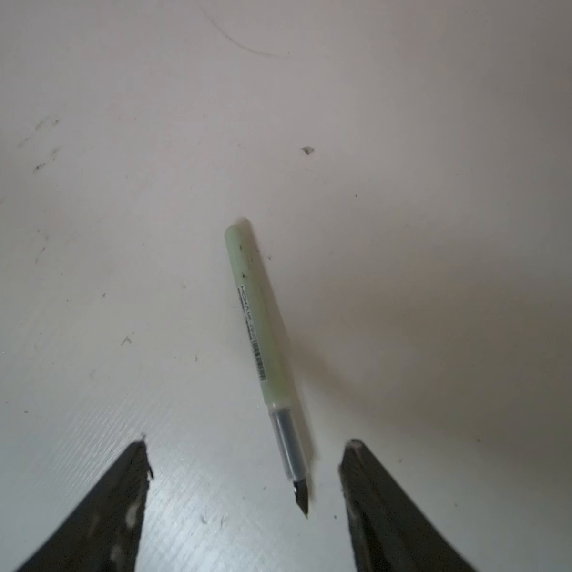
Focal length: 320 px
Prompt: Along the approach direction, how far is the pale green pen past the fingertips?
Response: 2.1 inches.

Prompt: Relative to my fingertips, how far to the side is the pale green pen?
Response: Right 0.6 inches.

